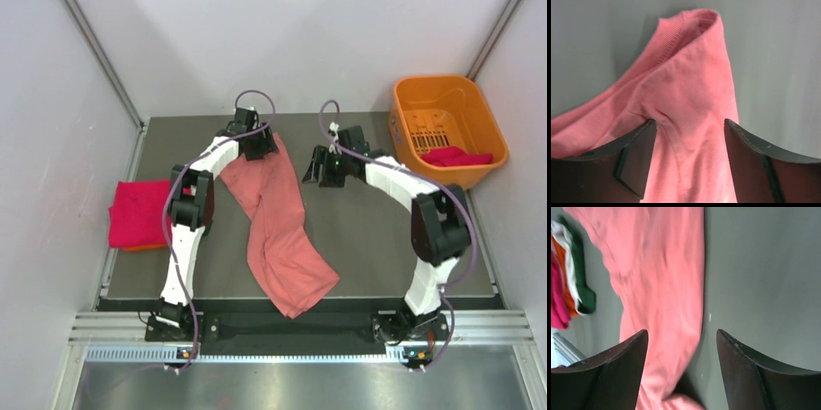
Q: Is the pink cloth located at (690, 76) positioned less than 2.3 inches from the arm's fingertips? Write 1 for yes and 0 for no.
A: 1
